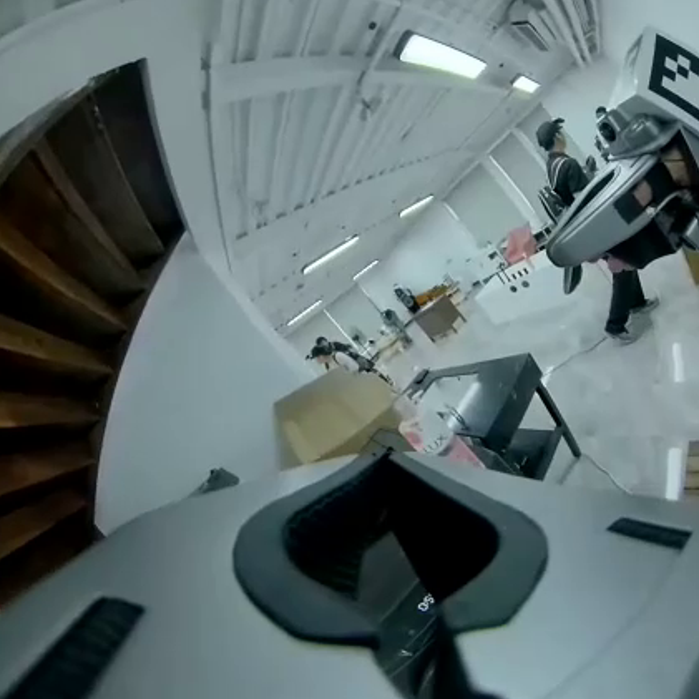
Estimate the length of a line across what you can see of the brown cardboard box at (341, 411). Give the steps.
Actual size ~ 56.4 cm
Edge pixels: (278, 425), (394, 401)
Apparent size = sqrt((394 - 278)**2 + (425 - 401)**2) = 118 px
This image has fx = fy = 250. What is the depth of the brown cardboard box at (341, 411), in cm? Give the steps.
Depth = focal length * actual size / apparent size = 250 * 56.4 / 118 = 119.5 cm
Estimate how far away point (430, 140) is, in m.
3.04
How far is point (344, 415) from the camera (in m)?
1.14
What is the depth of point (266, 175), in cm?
171.5
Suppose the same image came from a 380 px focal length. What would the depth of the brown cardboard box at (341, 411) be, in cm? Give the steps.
Depth = focal length * actual size / apparent size = 380 * 56.4 / 118 = 181.6 cm
